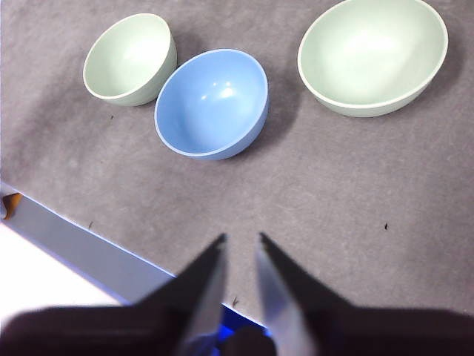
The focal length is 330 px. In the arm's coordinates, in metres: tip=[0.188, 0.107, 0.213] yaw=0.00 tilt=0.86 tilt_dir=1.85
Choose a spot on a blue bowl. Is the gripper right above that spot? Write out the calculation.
Blue bowl: at (211, 104)
Where the gripper would land: (307, 298)
Gap right in the picture: about -0.103 m
Gap up in the picture: about 0.234 m
Picture right, in the arm's axes = (cos(yaw), sin(yaw)) = (cos(0.00), sin(0.00)) = (1.000, 0.000)
Picture up, in the arm's axes = (-sin(yaw), cos(yaw)) = (0.000, 1.000)
Move = gap right * picture right + gap up * picture up = -0.103 * (1.000, 0.000) + 0.234 * (0.000, 1.000) = (-0.103, 0.234) m
New position = tip + move = (0.188, 0.107) + (-0.103, 0.234) = (0.085, 0.341) m
Length of the move = sqrt((-0.103)^2 + 0.234^2) = 0.256 m
Lined up (within 0.02 m)? 0.256 >= 0.02, so no
